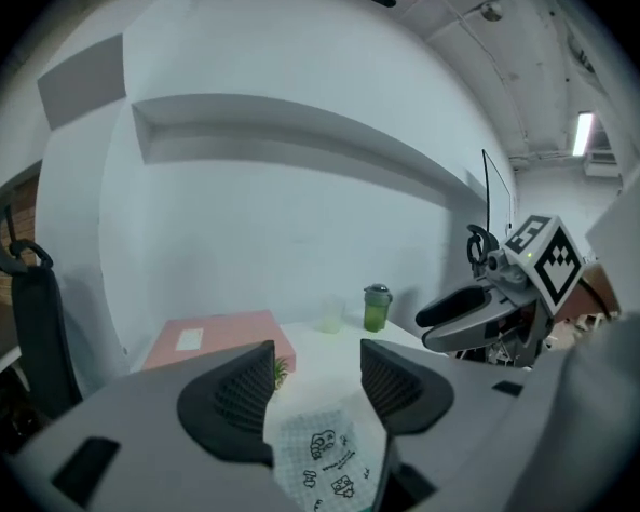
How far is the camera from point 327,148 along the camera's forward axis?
0.603 m

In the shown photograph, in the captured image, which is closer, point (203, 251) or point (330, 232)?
point (203, 251)

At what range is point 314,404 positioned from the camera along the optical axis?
0.239m

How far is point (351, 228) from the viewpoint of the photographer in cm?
68.9

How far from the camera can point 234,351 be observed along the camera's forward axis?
0.240ft

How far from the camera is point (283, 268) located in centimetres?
59.2

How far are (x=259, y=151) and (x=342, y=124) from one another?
12.12 inches

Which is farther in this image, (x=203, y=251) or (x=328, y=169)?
(x=328, y=169)

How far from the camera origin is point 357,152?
0.660 m

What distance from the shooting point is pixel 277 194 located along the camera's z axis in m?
0.554

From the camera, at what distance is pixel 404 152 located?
0.625m

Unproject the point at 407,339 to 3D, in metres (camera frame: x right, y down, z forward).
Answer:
(0.277, 0.263, 0.443)

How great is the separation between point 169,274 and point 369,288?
2.228 feet

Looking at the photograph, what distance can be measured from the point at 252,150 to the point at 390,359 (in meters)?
0.662

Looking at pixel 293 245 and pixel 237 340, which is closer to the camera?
pixel 237 340

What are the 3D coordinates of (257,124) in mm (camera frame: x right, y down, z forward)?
(-221, -471, 472)

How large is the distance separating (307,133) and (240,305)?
2.289 feet

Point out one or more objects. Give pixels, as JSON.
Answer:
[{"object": "pouch", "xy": [324, 467]}]
